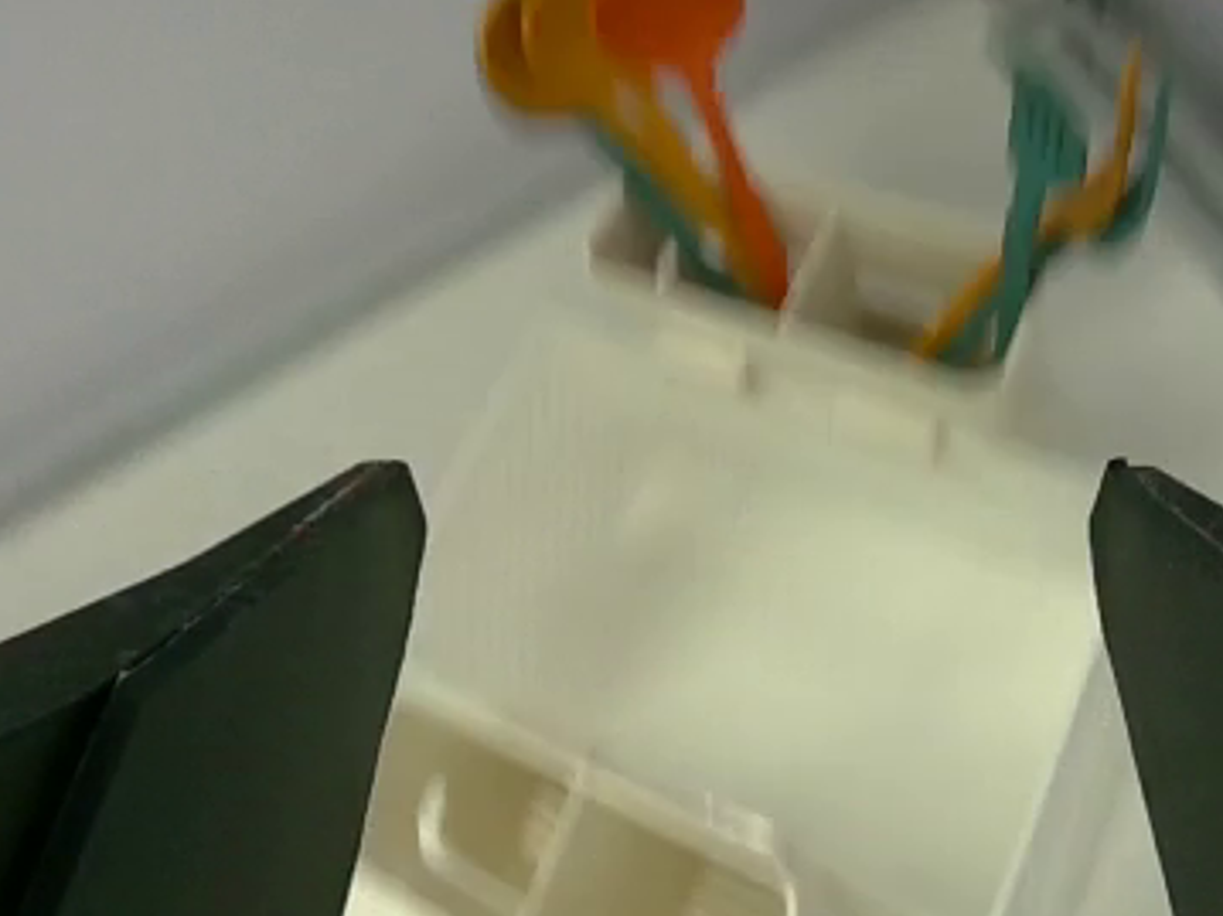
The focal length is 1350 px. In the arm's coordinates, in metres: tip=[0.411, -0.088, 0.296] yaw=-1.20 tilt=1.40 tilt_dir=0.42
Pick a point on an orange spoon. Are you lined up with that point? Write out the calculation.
Orange spoon: pixel (672, 5)
Going straight down, the gripper lands at: (1035, 823)
Error right in the picture ~ -0.056 m
Error up in the picture ~ 0.184 m
Picture right, in the arm's axes = (cos(yaw), sin(yaw)) = (cos(-1.20), sin(-1.20)) = (0.362, -0.932)
Picture up, in the arm's axes = (-sin(yaw), cos(yaw)) = (0.932, 0.362)
Move = error right * picture right + error up * picture up = -0.056 * (0.362, -0.932) + 0.184 * (0.932, 0.362) = (0.151, 0.119) m
Target = tip + move = (0.411, -0.088) + (0.151, 0.119) = (0.562, 0.031) m
Distance to move = sqrt(0.151**2 + 0.119**2) = 0.192 m
Lined up (within 0.02 m)? 0.192 >= 0.02, so no
